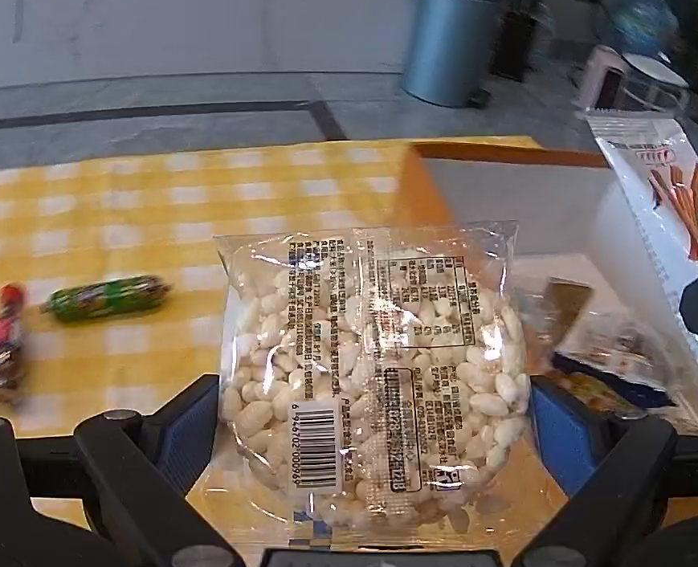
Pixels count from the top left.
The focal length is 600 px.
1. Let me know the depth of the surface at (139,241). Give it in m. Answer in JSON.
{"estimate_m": 0.458}
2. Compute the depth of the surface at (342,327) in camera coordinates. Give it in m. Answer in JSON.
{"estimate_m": 0.140}
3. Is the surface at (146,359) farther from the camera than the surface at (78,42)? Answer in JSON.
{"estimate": false}
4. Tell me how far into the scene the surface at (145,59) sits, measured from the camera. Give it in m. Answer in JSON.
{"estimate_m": 1.512}
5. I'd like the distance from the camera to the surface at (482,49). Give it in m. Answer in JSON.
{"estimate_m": 1.591}
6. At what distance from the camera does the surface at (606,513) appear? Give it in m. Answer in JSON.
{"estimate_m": 0.069}
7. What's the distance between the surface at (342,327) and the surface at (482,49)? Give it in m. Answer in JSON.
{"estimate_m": 1.644}
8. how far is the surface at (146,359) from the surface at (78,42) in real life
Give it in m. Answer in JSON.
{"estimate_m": 1.377}
